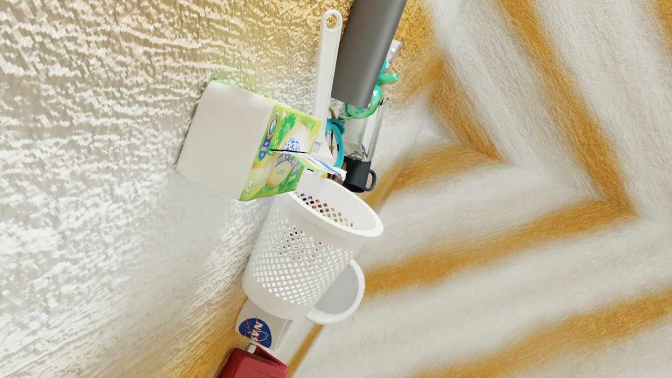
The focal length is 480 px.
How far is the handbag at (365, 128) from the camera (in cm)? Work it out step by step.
Edges: (385, 99), (368, 161)
Physical size: about 14.5 cm
Size in the image = sqrt((385 - 368)^2 + (161 - 99)^2) = 64 px
Distance from the camera = focal length * physical size / size in the image = 480 * 14.5 / 64 = 108.8 cm
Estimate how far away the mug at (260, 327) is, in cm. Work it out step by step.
Edges: (238, 313), (285, 336)
Physical size: about 10.2 cm
Size in the image = sqrt((285 - 238)^2 + (336 - 313)^2) = 52 px
Distance from the camera = focal length * physical size / size in the image = 480 * 10.2 / 52 = 94.2 cm
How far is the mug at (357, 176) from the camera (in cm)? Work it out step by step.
Edges: (359, 159), (359, 192)
Physical size: about 8.3 cm
Size in the image = 192 - 159 = 33 px
Distance from the camera = focal length * physical size / size in the image = 480 * 8.3 / 33 = 120.7 cm
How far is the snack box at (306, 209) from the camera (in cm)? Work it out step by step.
Edges: (297, 188), (334, 234)
Physical size: about 13.1 cm
Size in the image = sqrt((334 - 297)^2 + (234 - 188)^2) = 59 px
Distance from the camera = focal length * physical size / size in the image = 480 * 13.1 / 59 = 106.6 cm
